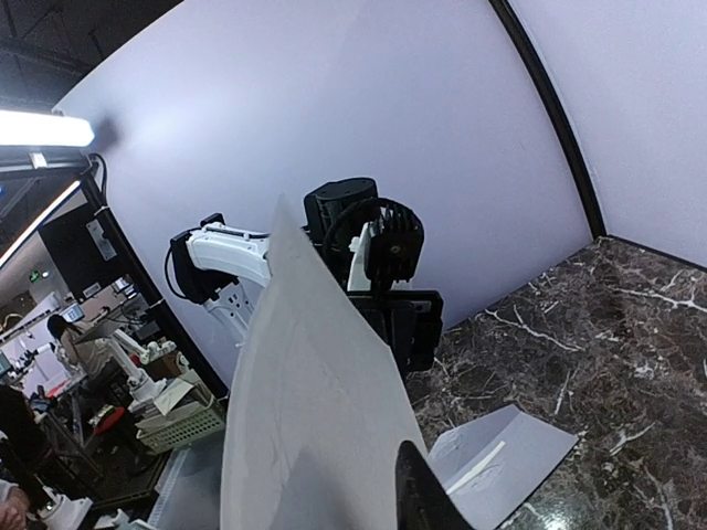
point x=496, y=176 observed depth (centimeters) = 77.2
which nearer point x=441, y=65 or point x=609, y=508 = point x=609, y=508
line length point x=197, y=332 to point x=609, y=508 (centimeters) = 84.7
